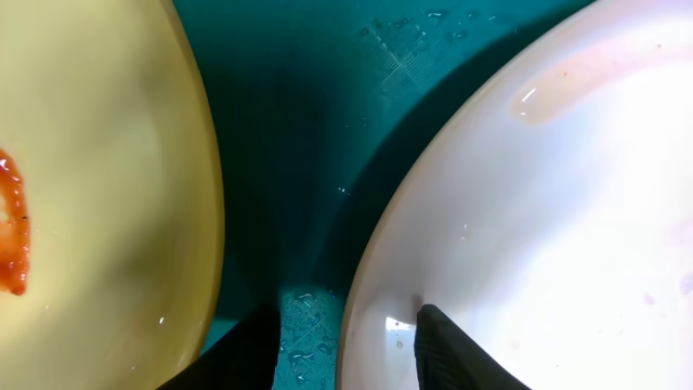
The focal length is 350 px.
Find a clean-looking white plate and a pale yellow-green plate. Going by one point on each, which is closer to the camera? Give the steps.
Clean-looking white plate: at (533, 236), depth: about 10.1 cm
Pale yellow-green plate: at (106, 134), depth: about 7.8 cm
Compare the depths: 7.8 < 10.1
Answer: pale yellow-green plate
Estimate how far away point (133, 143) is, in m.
0.08
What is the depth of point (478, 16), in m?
0.08
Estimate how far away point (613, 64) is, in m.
0.09
